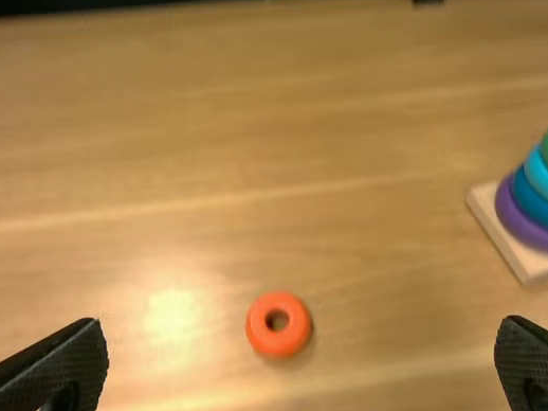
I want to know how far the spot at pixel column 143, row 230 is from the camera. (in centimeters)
35.2 cm
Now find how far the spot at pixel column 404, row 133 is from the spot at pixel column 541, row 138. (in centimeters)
13.6 cm
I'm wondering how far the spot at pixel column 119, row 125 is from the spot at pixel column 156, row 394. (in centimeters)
27.4 cm
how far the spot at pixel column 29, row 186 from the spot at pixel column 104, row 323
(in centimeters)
16.7 cm
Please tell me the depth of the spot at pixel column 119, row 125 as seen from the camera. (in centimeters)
43.4 cm
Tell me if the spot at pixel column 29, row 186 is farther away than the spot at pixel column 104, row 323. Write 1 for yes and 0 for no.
1
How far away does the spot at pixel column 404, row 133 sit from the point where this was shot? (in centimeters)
40.6 cm
